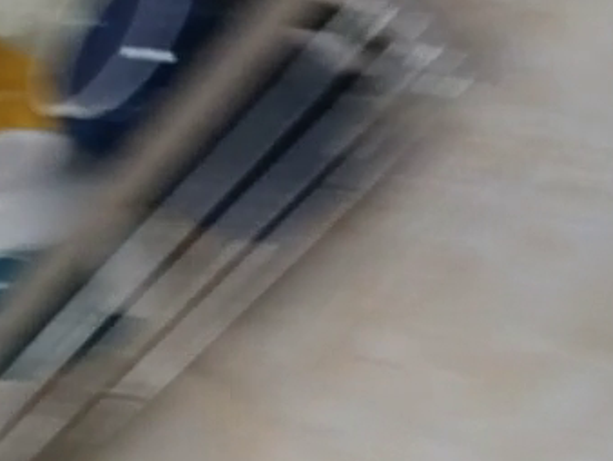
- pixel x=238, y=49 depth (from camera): 27 cm
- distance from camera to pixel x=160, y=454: 39 cm
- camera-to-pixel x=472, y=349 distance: 31 cm
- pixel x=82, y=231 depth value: 30 cm
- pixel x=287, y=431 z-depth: 35 cm
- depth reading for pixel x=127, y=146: 31 cm
